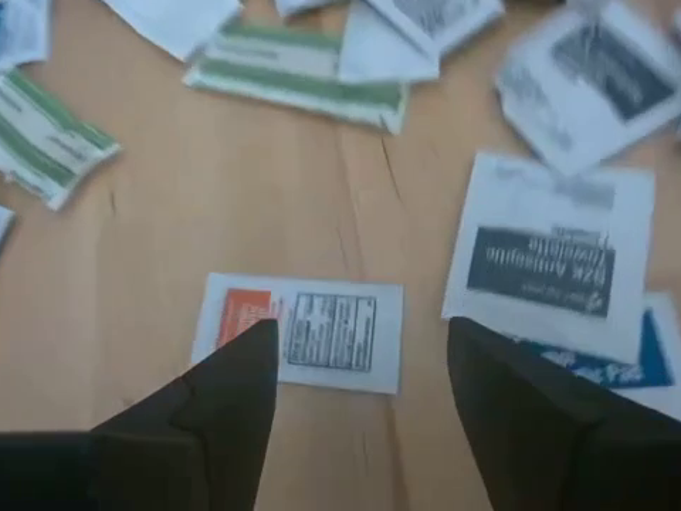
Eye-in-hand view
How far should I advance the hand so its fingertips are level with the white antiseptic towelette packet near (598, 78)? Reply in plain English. The along-axis distance from the fingertips to the white antiseptic towelette packet near (598, 78) works out to 59 mm.
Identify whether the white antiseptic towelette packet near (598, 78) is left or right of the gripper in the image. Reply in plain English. Compared with the jaws, the white antiseptic towelette packet near (598, 78) is off to the right.
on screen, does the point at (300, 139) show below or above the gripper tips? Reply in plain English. In the image, the point at (300, 139) is above the gripper tips.
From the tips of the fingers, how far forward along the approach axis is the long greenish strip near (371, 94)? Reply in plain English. The forward offset of the long greenish strip near (371, 94) from the gripper's fingertips along the tool axis is 73 mm.
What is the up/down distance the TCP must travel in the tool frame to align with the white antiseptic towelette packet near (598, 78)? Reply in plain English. For the arm to point straight at the white antiseptic towelette packet near (598, 78), its up/down shift in the gripper's own frame is 58 mm up.
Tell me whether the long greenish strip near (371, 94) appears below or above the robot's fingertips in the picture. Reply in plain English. The long greenish strip near (371, 94) appears above the robot's fingertips in the picture.
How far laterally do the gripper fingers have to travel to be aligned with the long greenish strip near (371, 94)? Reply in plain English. Lining my fingers up with the long greenish strip near (371, 94) takes a sideways move of 6 mm right.
